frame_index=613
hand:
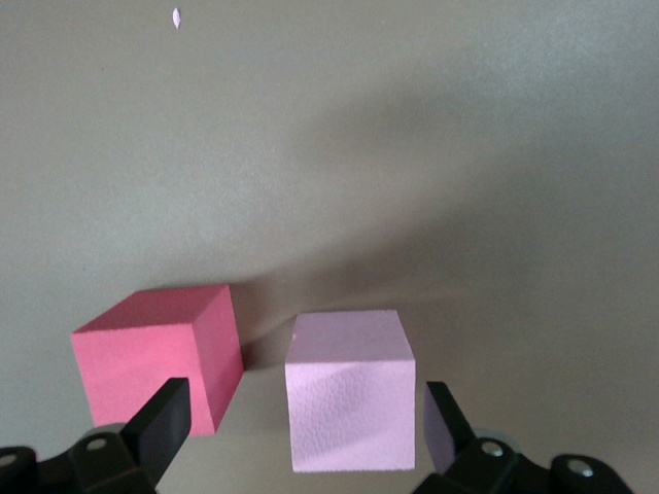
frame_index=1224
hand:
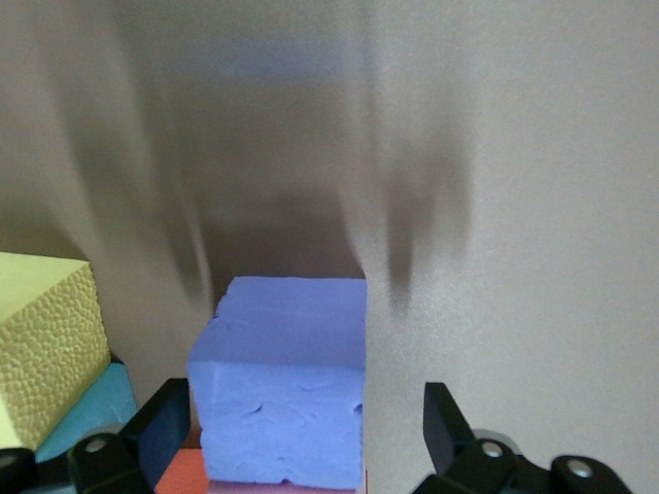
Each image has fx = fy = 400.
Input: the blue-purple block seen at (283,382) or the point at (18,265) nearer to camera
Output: blue-purple block seen at (283,382)
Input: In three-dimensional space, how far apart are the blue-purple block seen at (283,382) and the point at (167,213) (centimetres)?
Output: 9.0
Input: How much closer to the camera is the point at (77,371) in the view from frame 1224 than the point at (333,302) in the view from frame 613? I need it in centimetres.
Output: 6.2
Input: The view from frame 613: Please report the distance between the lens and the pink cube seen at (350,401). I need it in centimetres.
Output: 18.8
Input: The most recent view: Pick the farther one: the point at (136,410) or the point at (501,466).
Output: point at (136,410)
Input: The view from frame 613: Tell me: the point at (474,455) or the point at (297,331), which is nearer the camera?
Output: point at (474,455)
